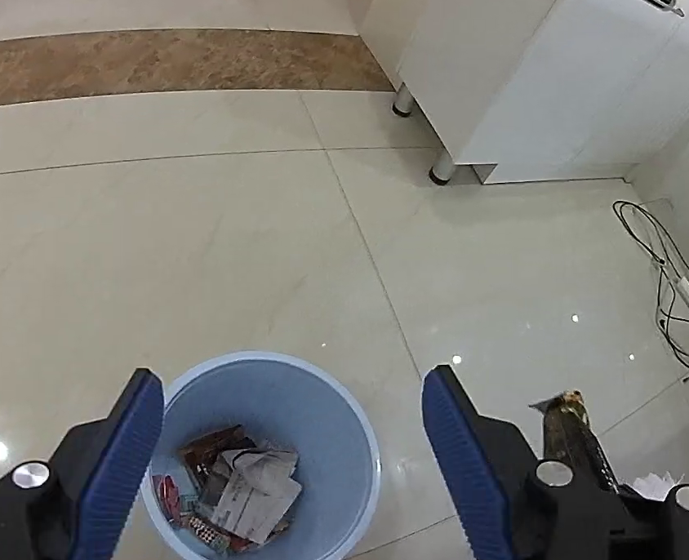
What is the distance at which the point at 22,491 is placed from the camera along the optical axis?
0.066m

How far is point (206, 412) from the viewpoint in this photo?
0.602 metres

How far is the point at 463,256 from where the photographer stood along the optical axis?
106.5 centimetres

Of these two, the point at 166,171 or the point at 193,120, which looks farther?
the point at 193,120

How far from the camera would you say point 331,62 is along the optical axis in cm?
127.9

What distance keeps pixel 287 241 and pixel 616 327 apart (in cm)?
84.7

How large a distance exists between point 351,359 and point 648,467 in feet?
2.541

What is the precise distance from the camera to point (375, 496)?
18.90 inches

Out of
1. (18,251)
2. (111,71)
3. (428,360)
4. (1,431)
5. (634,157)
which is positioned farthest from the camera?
(634,157)

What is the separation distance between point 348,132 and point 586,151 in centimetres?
66.7

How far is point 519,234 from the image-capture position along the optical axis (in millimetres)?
1172

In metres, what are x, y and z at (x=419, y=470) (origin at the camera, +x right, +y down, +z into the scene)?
(0.128, 0.316, 0.791)

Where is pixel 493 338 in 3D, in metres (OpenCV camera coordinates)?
(0.301, 0.119, 0.985)

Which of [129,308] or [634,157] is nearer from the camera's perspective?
[129,308]

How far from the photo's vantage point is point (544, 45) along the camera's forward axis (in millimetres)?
803

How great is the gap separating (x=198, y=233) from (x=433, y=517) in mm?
634

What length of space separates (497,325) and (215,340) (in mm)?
564

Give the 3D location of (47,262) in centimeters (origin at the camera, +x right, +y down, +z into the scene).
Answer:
(-49.0, -2.4, 73.5)

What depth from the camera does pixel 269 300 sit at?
85.4cm

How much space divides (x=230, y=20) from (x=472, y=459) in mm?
1418

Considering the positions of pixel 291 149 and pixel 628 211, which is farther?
pixel 628 211

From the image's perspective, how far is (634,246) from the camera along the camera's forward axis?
135.7cm

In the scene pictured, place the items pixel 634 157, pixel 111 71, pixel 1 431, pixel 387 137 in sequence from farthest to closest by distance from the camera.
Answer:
pixel 634 157 → pixel 387 137 → pixel 111 71 → pixel 1 431
